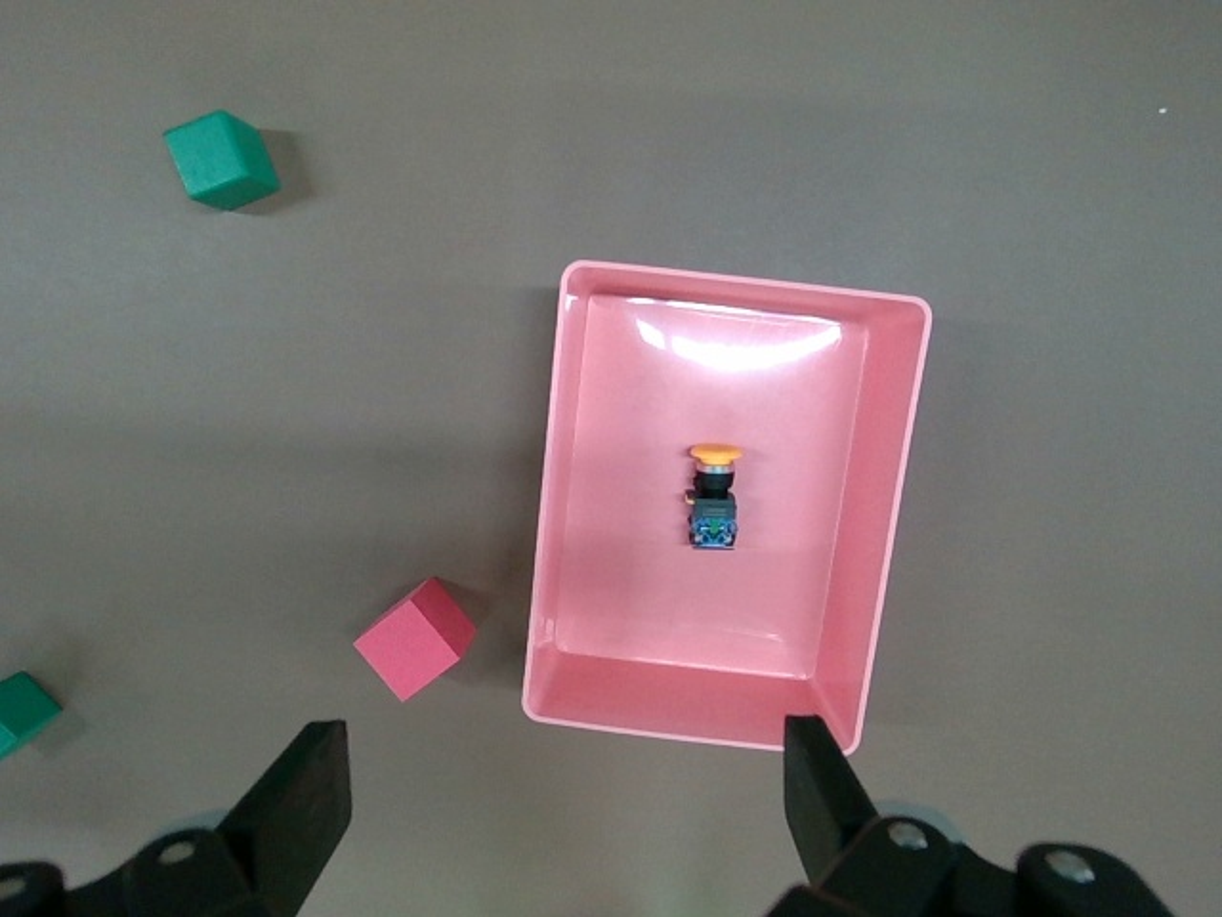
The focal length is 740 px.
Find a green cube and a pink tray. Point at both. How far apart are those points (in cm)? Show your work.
Green cube: pixel (222, 161), depth ~ 52.2 cm
Pink tray: pixel (659, 639), depth ~ 61.5 cm
Gap in the image plane ~ 48.1 cm
Depth gap = 61.5 - 52.2 = 9.3 cm
Total distance = sqrt(gap in the image plane**2 + depth gap**2) = sqrt(48.1**2 + 9.3**2) = 49.0 cm
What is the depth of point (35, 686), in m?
0.641
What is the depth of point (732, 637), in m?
0.612
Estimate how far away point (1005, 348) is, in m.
0.566
